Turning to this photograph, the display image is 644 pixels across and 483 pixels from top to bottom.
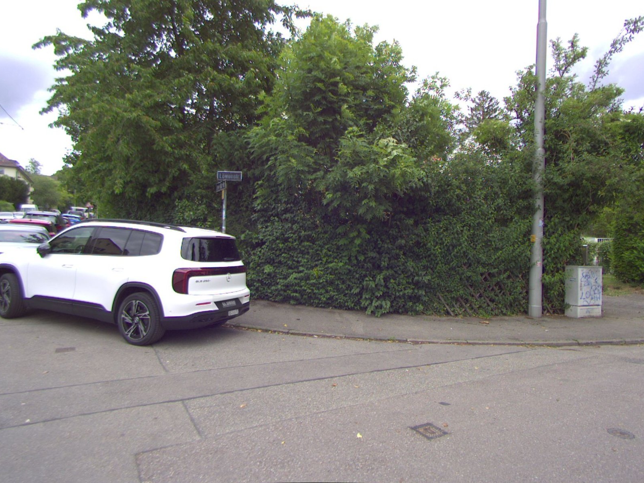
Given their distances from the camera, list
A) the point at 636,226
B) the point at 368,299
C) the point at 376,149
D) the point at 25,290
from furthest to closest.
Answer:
the point at 636,226
the point at 368,299
the point at 376,149
the point at 25,290

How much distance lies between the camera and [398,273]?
8404 mm

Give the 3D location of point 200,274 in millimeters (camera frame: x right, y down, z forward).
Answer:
(-1702, 438, 5517)

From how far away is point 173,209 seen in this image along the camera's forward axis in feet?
32.5

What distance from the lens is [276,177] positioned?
9.31 metres

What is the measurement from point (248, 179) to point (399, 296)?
4.38 metres

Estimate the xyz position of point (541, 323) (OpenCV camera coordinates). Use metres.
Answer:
(4.25, 1.51, 7.68)

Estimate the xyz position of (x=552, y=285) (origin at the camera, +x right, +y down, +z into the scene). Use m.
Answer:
(5.09, 0.94, 8.77)

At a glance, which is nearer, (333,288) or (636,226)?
(333,288)

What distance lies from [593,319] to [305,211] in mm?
6297

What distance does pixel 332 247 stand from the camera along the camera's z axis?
8600 mm

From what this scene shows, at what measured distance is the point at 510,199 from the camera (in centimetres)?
866

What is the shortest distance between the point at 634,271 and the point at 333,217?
11.0m

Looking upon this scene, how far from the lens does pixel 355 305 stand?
8419 mm

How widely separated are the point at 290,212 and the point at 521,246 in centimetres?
502

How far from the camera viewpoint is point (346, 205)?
27.7ft

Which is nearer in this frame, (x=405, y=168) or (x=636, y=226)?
(x=405, y=168)

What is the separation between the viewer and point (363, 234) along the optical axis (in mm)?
8497

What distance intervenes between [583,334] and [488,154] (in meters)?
4.02

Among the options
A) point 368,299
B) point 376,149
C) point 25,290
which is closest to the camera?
point 25,290

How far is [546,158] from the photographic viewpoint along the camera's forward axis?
8873 millimetres

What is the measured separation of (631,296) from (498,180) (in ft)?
18.8
